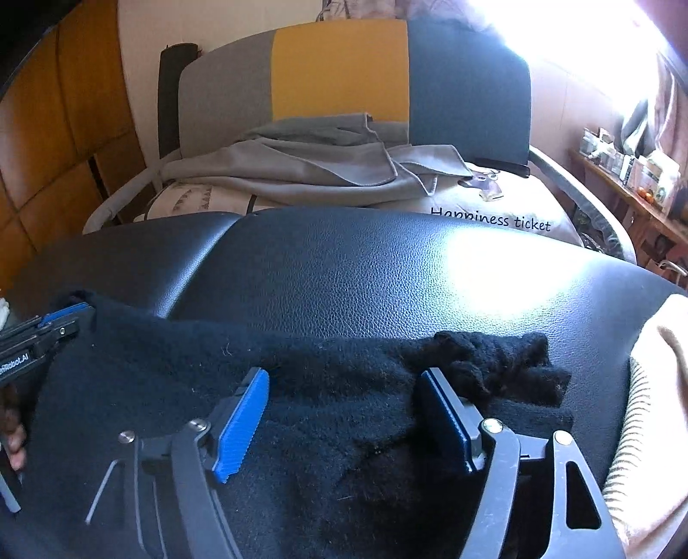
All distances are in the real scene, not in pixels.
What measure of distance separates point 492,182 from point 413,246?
42.6 centimetres

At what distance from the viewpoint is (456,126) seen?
54.3 centimetres

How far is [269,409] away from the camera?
4.17 inches

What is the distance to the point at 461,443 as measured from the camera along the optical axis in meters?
0.066

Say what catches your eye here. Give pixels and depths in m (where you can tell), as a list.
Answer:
- printed cushion (494, 216): 0.434 m
- cream garment (653, 408)

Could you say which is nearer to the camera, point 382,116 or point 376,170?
point 376,170

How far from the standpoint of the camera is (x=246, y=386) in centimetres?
9.4

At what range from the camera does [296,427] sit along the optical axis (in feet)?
0.319

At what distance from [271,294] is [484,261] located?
166mm

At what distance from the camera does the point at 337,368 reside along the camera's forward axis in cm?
11.4

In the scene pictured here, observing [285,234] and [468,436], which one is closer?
[468,436]

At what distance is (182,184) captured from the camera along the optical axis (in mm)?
553

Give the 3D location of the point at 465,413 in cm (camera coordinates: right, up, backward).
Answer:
(4.1, -3.8, -7.6)

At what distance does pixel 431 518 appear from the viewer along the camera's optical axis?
0.225 ft

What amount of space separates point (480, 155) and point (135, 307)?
79.7 cm

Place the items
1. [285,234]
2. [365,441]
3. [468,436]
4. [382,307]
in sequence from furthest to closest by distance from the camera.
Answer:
1. [285,234]
2. [382,307]
3. [365,441]
4. [468,436]

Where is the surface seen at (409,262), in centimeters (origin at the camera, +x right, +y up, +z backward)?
(4.9, 2.9, -19.2)
